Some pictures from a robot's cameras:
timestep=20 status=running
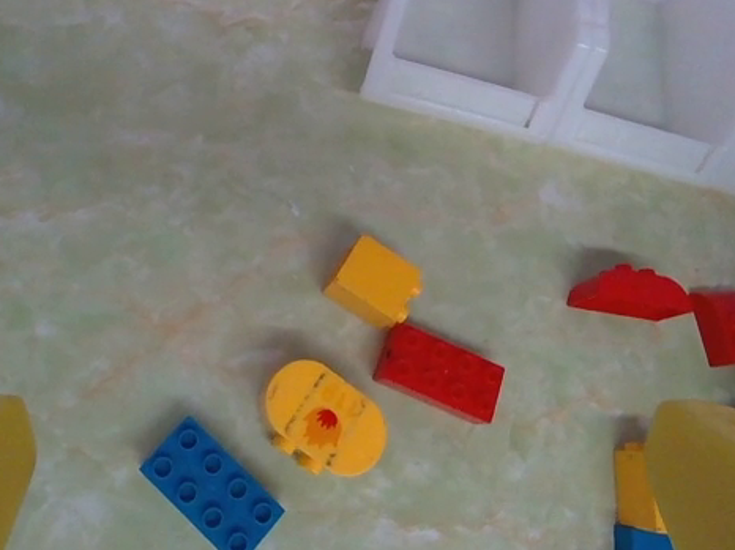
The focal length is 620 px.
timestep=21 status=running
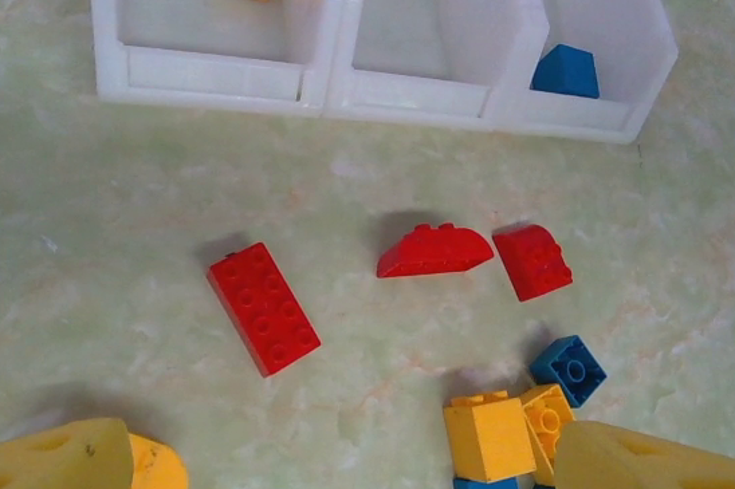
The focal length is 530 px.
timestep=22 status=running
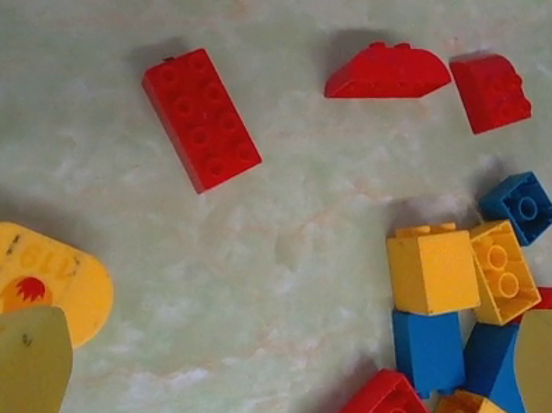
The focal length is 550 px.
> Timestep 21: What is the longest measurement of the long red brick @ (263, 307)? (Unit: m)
Around 0.064 meters
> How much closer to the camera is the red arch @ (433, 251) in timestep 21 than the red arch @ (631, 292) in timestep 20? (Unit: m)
0.059 meters
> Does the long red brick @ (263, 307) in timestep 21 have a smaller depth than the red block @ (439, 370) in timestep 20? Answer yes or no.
Yes
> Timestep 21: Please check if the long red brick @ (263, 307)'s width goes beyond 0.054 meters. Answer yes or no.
No
